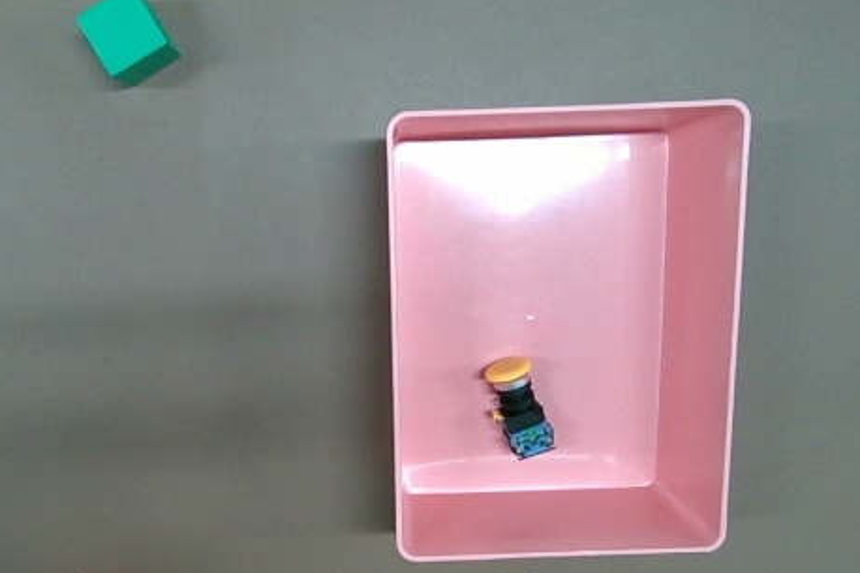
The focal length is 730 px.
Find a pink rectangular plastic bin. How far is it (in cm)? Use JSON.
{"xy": [568, 237], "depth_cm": 58.7}
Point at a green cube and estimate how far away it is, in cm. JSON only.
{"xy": [122, 27], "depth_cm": 51.5}
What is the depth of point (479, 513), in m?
0.598
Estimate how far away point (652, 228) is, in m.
0.583
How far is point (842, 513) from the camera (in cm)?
62.6
